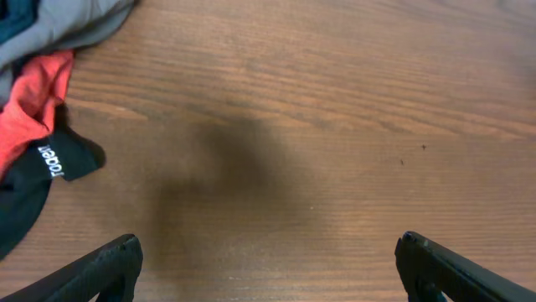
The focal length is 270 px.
what move, relative to the hand itself, reaches the cloth near x=39, y=87
[a] left 174 mm, up 26 mm, forward 133 mm [b] right 174 mm, down 26 mm, forward 133 mm [c] right 174 mm, up 26 mm, forward 133 mm [d] left 174 mm, down 26 mm, forward 133 mm
a
In which lateral direction, left or right, does the fabric near x=13, y=24 sit relative to the gripper?
[a] left [b] right
a
The fabric near x=13, y=24: does the gripper go up or down in its camera picture to point straight at it?
[a] up [b] down
a
